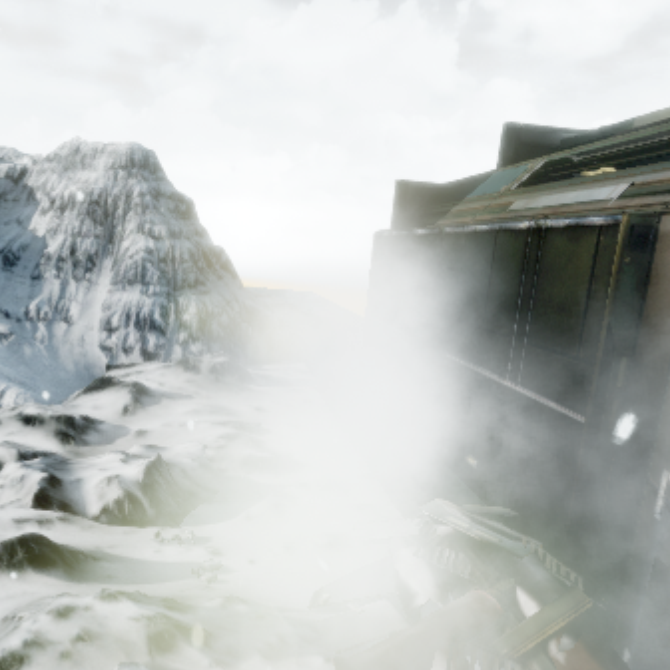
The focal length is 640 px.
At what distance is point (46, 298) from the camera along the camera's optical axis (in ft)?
43.9

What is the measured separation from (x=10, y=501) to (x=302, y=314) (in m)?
13.7

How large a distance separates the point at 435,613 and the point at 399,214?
8.38m

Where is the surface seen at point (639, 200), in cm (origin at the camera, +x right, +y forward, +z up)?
(225, 507, 98)

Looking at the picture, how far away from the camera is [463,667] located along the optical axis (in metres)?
3.63

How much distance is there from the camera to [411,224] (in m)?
10.7

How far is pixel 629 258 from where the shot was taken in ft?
15.3

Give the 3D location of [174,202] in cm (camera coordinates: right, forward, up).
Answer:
(-397, 1564, 322)

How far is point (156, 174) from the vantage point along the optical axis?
15.9m

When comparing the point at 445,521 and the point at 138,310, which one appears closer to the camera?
the point at 445,521

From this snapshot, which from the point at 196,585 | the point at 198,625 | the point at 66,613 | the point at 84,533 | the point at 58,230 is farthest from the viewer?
the point at 58,230

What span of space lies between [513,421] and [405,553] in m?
1.63

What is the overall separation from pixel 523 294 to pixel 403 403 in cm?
352

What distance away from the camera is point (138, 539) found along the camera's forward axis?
542 cm

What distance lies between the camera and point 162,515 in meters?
5.79

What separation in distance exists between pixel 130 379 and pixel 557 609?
8.41 m

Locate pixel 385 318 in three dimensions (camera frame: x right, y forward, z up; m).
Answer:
(0.78, 10.37, 0.24)

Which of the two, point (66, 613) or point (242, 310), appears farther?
point (242, 310)

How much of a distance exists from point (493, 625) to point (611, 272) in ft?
8.32

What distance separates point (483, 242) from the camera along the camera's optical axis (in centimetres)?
686

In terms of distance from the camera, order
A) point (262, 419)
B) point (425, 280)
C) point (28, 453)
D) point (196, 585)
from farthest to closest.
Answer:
point (262, 419) → point (425, 280) → point (28, 453) → point (196, 585)

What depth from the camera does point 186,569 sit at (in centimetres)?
499

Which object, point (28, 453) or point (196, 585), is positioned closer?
point (196, 585)
